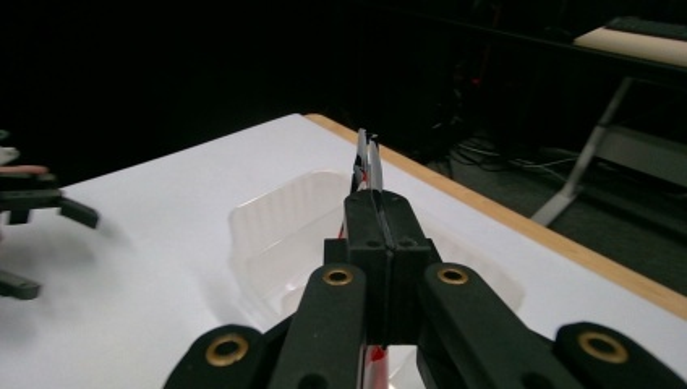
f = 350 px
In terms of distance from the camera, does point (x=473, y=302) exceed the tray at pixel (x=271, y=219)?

No

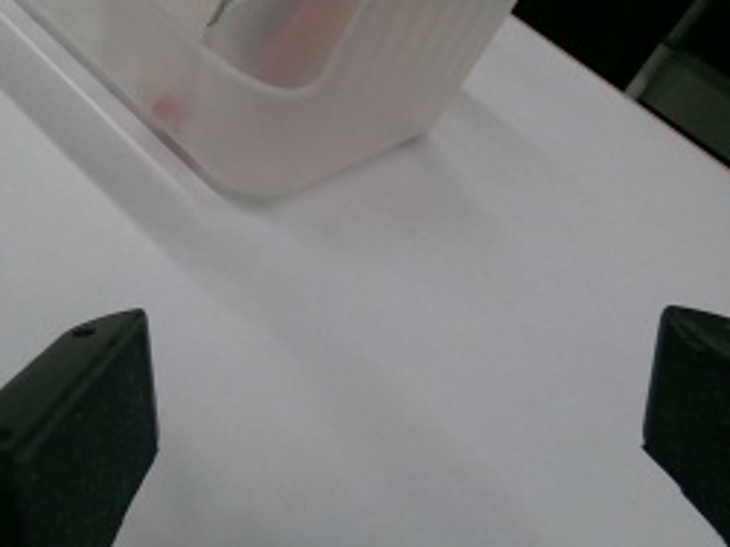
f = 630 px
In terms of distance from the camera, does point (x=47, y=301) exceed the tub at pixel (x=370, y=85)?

No

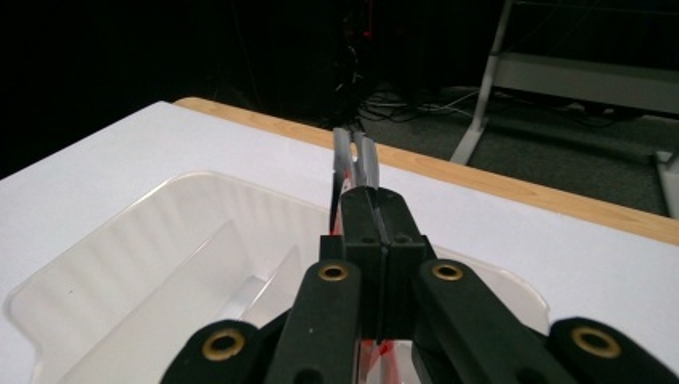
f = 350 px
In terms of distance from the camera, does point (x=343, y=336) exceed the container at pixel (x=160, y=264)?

No

